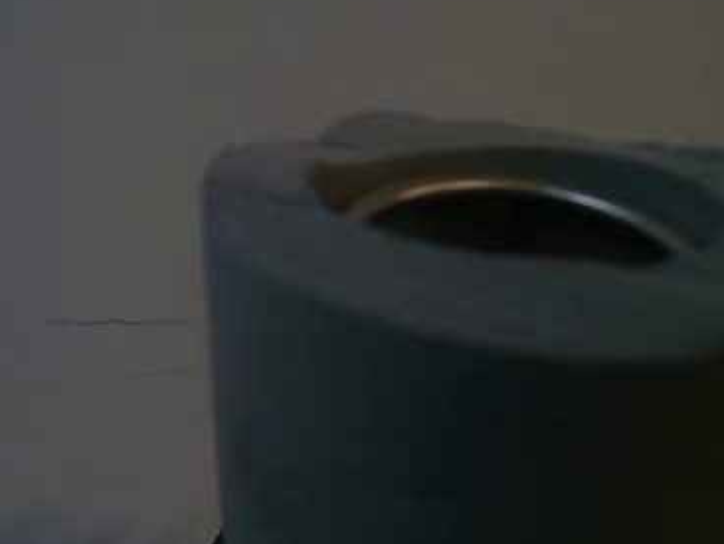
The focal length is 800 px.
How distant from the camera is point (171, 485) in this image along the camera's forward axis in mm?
222

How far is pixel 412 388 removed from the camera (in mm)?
82

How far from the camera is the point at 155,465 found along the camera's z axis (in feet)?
0.718

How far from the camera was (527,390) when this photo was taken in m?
0.094

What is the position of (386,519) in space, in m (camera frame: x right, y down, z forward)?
(0.002, 0.022, 0.072)

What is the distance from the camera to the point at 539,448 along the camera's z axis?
3.64 inches

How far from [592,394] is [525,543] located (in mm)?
51

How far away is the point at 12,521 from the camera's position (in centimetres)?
22.0

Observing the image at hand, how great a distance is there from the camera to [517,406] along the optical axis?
0.290 feet

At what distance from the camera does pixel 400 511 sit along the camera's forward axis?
0.073 metres

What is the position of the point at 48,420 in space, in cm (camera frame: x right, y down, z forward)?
(-8.3, 3.9, 20.8)

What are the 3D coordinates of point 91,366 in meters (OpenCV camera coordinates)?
(-0.070, 0.025, 0.203)

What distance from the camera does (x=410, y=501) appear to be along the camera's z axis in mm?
74
